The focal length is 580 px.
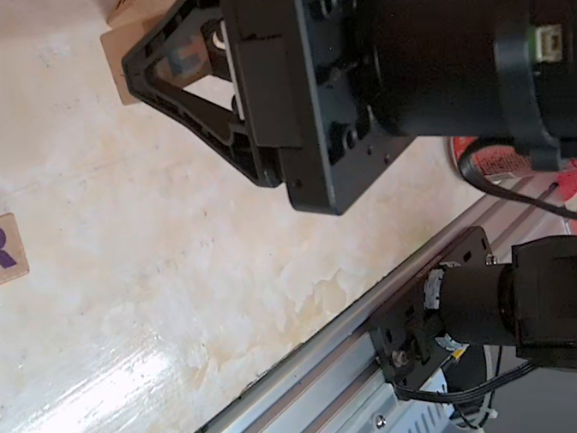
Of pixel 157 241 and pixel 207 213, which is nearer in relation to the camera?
pixel 157 241

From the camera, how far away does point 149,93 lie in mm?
194

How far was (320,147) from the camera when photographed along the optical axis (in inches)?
5.29

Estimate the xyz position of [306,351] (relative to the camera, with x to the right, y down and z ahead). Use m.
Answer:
(0.007, 0.092, 0.443)

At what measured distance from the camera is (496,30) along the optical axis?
12.9 cm

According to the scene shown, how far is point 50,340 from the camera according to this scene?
0.293 m

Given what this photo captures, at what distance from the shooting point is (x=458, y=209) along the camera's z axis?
24.31 inches

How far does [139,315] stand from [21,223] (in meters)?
0.088

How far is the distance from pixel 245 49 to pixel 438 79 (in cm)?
4.4

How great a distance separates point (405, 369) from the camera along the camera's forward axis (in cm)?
49.9

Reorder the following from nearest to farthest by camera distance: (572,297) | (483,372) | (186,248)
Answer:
(186,248), (572,297), (483,372)

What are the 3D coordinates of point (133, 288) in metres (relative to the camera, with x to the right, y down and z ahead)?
(-0.094, 0.040, 0.335)

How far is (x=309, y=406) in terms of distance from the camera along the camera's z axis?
43.5 cm

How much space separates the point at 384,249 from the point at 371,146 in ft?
1.225

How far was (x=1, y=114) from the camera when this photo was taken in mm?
284

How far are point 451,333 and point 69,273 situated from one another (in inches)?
13.60

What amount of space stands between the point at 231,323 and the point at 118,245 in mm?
97

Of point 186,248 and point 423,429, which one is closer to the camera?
point 186,248

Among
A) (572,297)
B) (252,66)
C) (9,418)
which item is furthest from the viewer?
(572,297)

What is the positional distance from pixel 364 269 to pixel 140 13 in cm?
27.0

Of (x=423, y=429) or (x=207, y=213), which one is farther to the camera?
(x=423, y=429)

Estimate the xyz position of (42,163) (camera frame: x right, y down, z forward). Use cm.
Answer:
(-13.8, -2.8, 30.0)

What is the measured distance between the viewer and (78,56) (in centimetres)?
32.4
